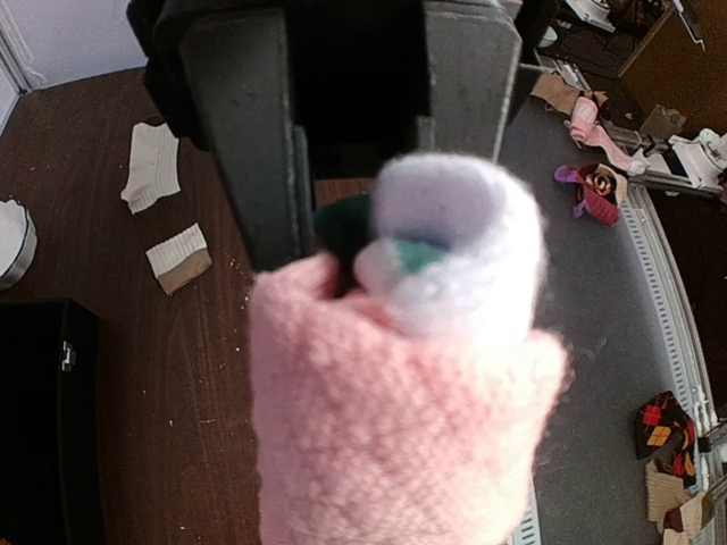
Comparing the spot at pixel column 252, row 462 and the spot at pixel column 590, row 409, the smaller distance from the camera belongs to the spot at pixel column 252, row 462.
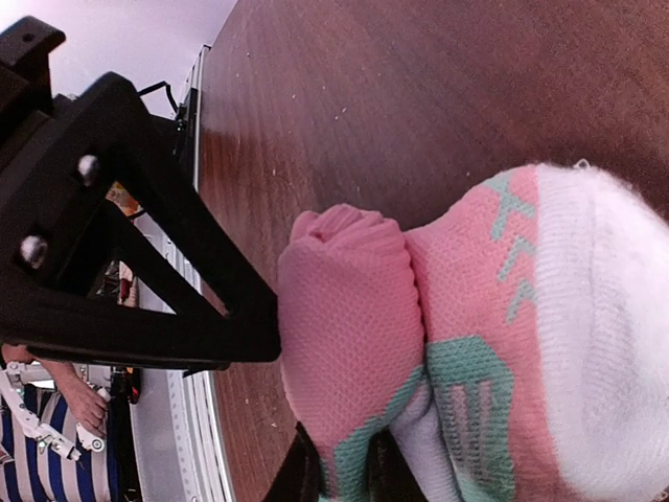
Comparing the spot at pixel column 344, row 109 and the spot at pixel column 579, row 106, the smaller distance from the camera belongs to the spot at pixel column 579, row 106.
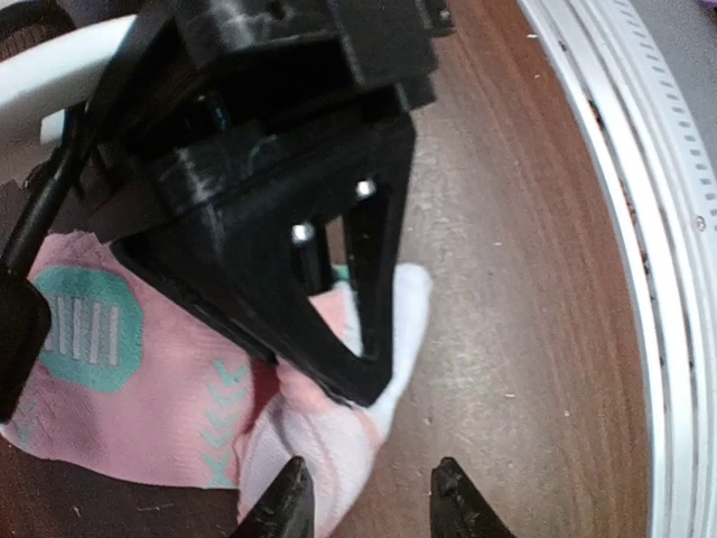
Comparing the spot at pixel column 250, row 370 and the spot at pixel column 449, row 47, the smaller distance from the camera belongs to the spot at pixel column 250, row 370.
